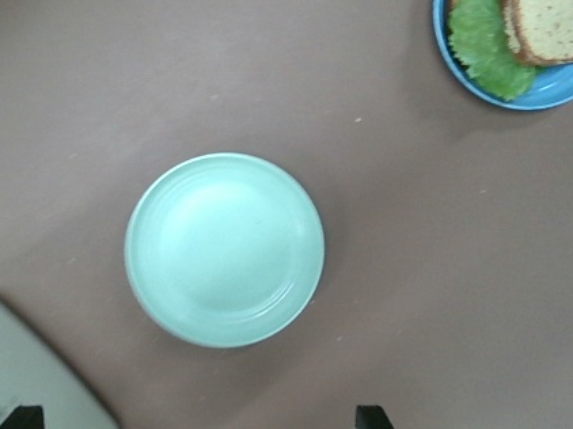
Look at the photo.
distance from the surface at (x=144, y=387) to the surface at (x=340, y=382):
21.6 centimetres
the surface at (x=101, y=95) camera distance:
51.8 centimetres
the surface at (x=53, y=280) depth from viewpoint:
53.5 centimetres
distance from the surface at (x=222, y=156) to the surface at (x=312, y=292):
16.8 centimetres
the surface at (x=222, y=156) or the surface at (x=526, y=323) in front:
the surface at (x=222, y=156)
the surface at (x=340, y=382) depth from viewpoint:
58.9 centimetres
the surface at (x=312, y=292) distance to camera:
54.9 centimetres
